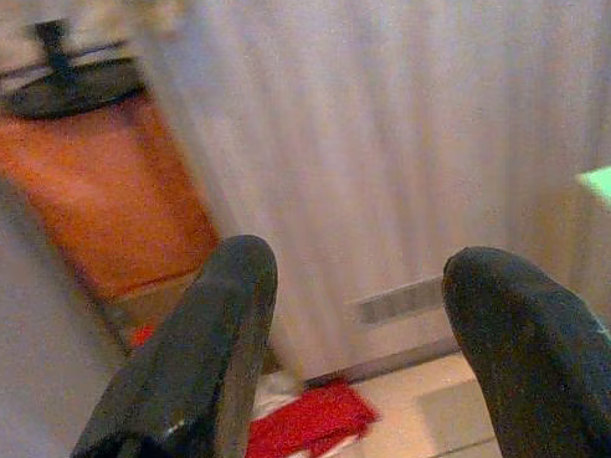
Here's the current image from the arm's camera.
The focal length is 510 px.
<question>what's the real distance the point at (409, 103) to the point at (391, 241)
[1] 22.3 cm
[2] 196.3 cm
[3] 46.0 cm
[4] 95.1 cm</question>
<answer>1</answer>
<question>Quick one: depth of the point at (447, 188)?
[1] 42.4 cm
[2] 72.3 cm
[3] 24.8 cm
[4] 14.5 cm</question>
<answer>2</answer>
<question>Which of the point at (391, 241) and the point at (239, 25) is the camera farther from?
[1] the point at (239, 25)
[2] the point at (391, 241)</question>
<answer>2</answer>
